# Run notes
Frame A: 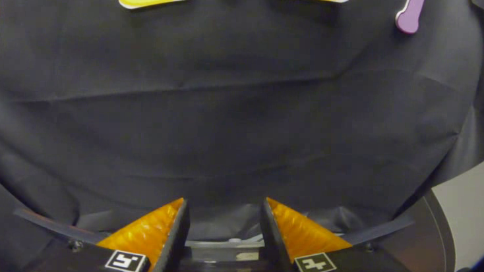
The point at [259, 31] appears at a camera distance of 11.7 inches.
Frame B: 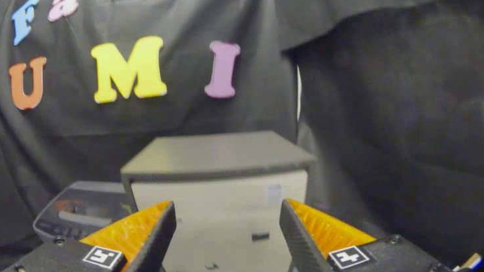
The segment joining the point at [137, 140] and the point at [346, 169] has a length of 31.7 inches.
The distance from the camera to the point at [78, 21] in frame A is 8.6 inches.
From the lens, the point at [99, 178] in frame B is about 30.1 inches away.
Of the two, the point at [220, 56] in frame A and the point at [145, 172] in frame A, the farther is the point at [145, 172] in frame A.
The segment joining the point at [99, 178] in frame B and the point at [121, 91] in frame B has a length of 17.9 inches.
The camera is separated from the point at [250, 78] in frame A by 14.1 inches.
